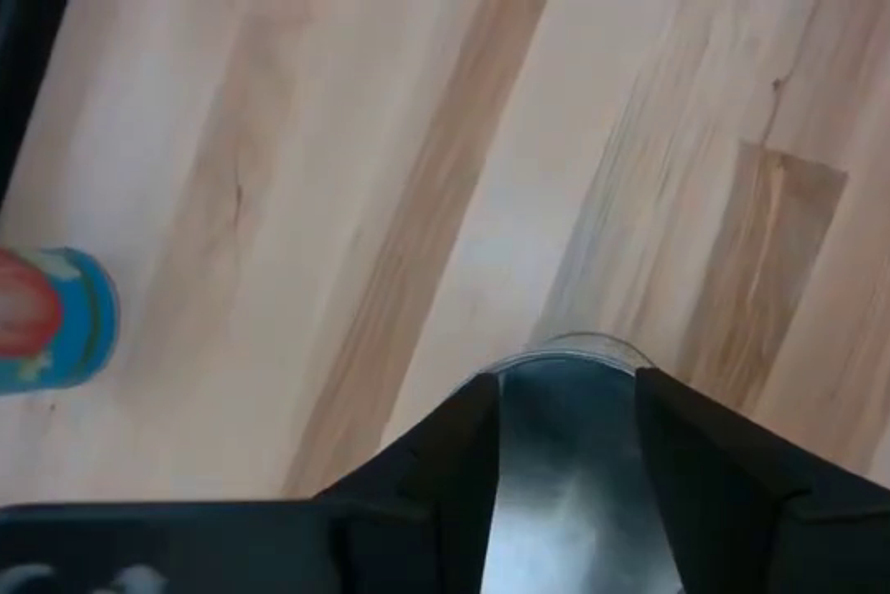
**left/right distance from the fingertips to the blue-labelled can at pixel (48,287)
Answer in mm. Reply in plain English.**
204 mm left to line up with the blue-labelled can at pixel (48,287).

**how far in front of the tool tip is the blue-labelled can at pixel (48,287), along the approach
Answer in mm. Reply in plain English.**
Approx. 109 mm.

